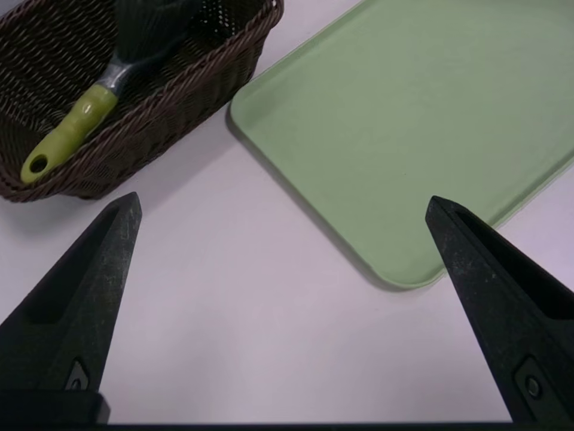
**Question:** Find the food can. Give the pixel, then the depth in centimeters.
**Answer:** Not in view.

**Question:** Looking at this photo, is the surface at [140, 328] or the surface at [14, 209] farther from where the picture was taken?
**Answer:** surface at [14, 209]

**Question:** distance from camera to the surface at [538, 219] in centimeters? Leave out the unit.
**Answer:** 34.6

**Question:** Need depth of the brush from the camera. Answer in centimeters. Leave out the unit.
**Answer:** 32.1

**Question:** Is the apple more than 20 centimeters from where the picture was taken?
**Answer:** Apple not found.

